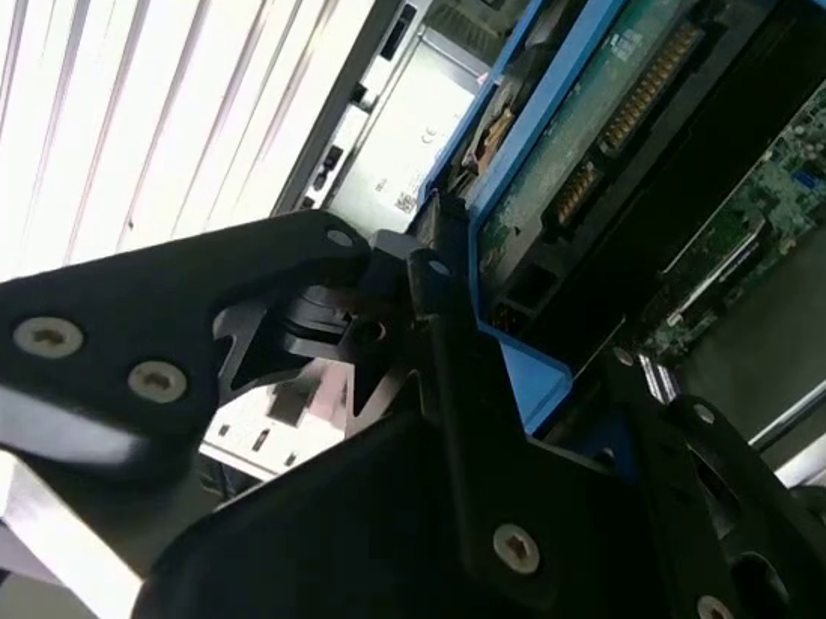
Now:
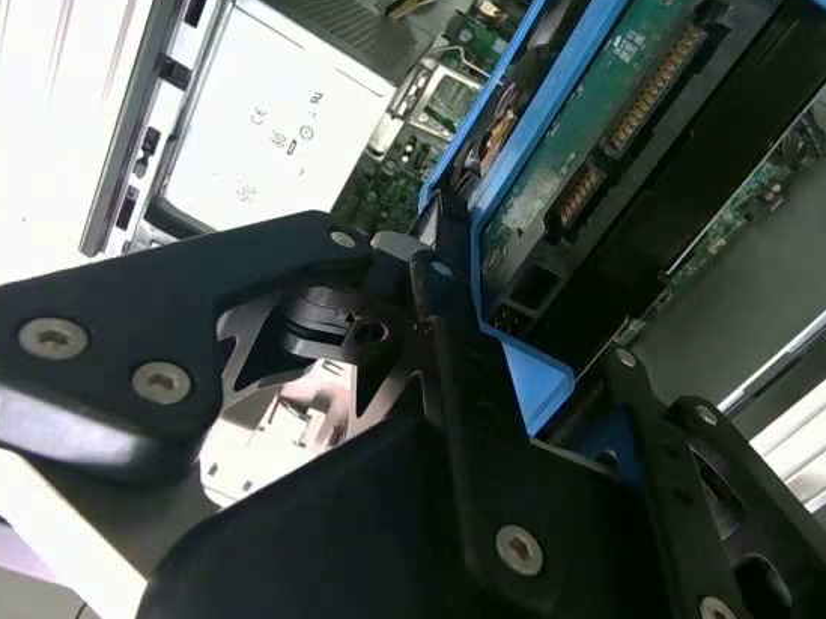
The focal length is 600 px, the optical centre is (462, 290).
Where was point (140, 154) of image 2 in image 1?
[321, 169]
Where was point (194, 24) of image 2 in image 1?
[389, 58]
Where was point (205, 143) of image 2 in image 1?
[376, 159]
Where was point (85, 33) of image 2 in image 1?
[210, 52]
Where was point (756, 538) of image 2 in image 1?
on the gripper
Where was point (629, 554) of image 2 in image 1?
on the gripper
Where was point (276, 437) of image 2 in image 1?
hidden
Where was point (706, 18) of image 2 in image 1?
moved
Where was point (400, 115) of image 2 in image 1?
hidden
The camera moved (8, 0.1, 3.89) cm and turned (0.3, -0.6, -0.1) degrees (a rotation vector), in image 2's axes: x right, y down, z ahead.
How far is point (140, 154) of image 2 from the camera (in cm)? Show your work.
In image 1: (321, 169)
Lens distortion: small
Without the rotation = (321, 169) rotated by (-0.3, 0.6, 0.1) degrees = (328, 172)
Parallax in x = 328 - 140 = 188 px
Pixels from centre = 328 - 462 = -134 px
Depth = (focal length × move right - pixels from centre × move ahead) / parallax = (600 × 8 - (-134) × 3.89) / 188 = (4800 - (-521.26)) / 188 = 5321.26 / 188 = 28.3 cm
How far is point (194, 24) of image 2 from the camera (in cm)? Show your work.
In image 1: (389, 58)
Lens distortion: small
Without the rotation = (389, 58) rotated by (-0.3, 0.6, 0.1) degrees = (396, 62)
Parallax in x = 396 - 194 = 202 px
Pixels from centre = 396 - 462 = -66 px
Depth = (focal length × move right - pixels from centre × move ahead) / parallax = (600 × 8 - (-66) × 3.89) / 202 = (4800 - (-256.74)) / 202 = 5056.74 / 202 = 25.0 cm
